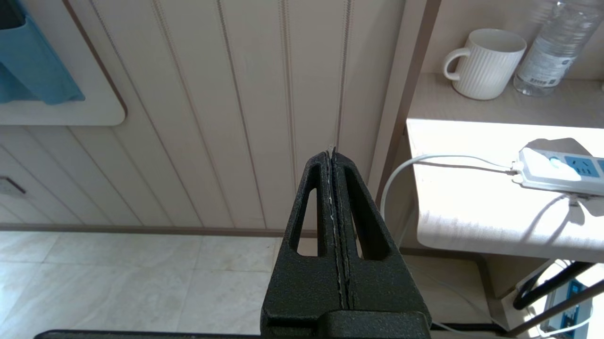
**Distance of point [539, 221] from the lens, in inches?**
Maybe 15.6 in.

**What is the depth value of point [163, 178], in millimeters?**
Around 940 mm.

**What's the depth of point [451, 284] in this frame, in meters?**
Maybe 1.058 m.

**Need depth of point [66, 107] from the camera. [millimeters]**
It's 737 mm away.

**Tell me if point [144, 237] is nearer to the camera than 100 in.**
yes

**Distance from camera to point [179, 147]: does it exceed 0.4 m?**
yes

